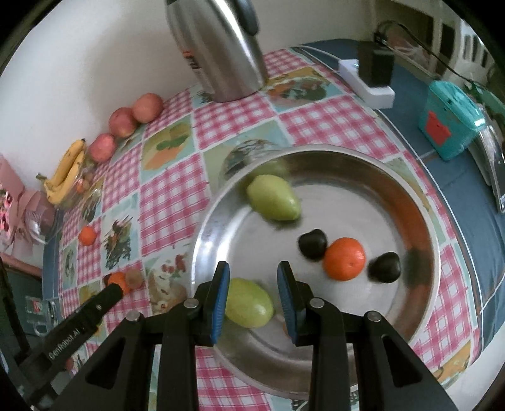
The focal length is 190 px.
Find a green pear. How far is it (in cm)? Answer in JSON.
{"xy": [272, 197], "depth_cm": 16.6}
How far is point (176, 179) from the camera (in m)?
0.254
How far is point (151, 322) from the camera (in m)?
0.066
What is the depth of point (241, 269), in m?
0.184
